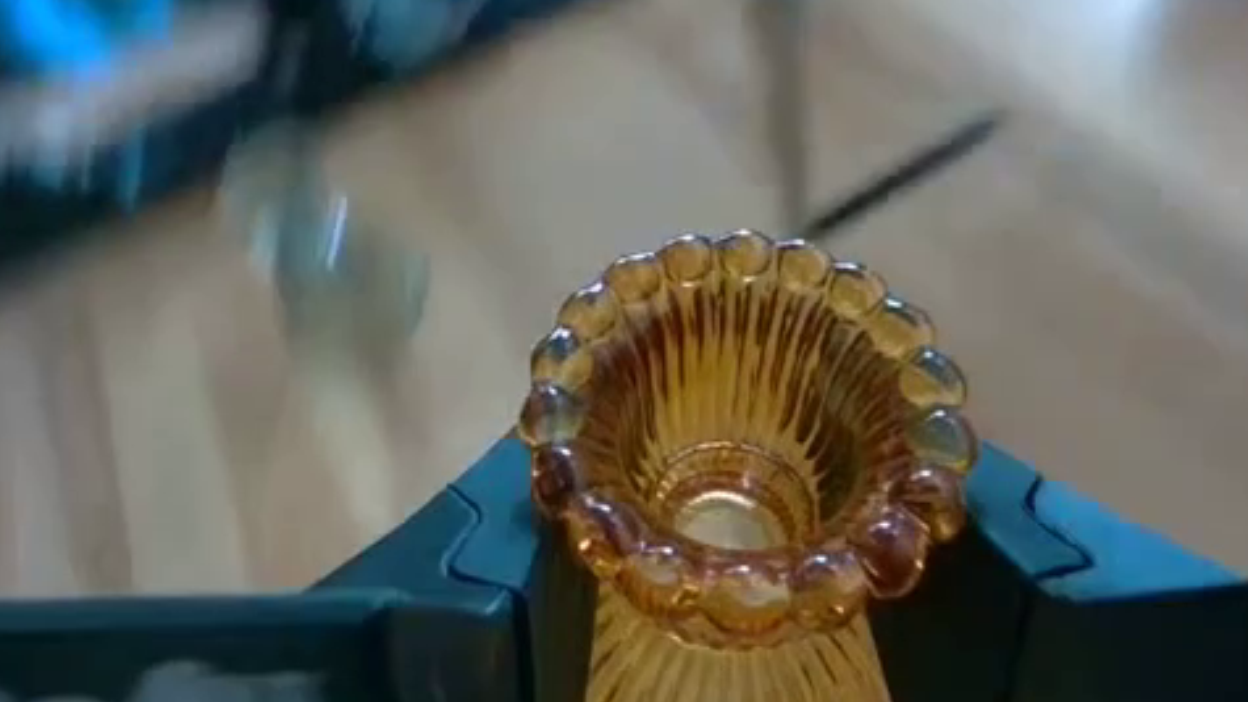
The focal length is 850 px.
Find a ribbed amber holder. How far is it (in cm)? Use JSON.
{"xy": [747, 435], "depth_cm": 9.8}
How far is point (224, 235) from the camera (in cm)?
41.9
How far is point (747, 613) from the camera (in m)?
0.070
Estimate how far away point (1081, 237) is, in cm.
34.6
